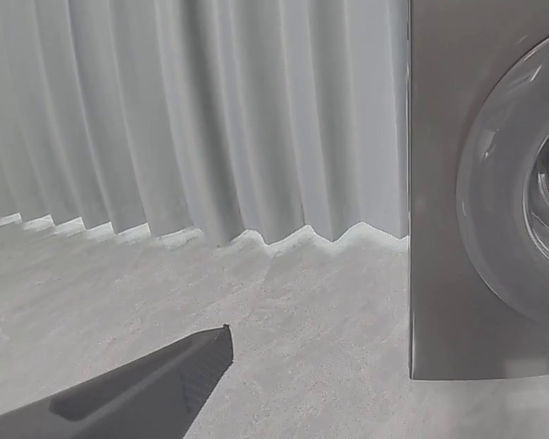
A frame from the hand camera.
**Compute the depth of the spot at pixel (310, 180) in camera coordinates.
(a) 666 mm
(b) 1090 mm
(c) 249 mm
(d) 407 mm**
b

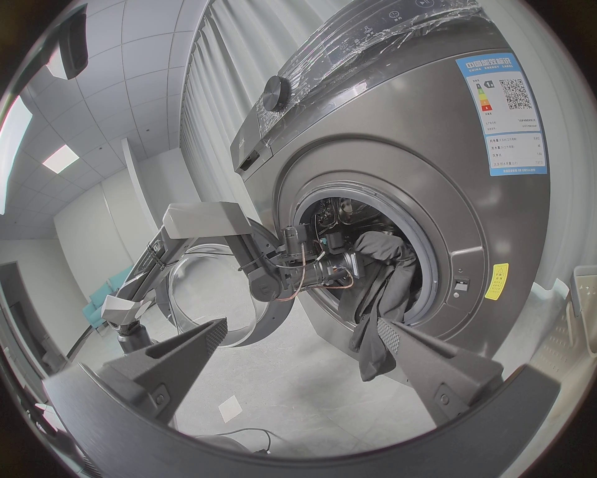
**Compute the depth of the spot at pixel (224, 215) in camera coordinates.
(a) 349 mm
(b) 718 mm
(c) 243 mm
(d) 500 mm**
c

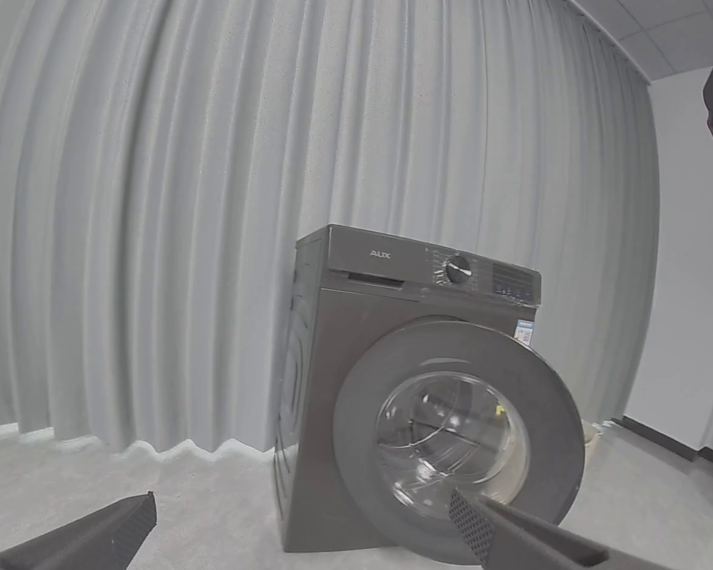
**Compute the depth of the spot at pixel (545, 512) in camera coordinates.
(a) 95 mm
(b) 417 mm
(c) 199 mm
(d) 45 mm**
b

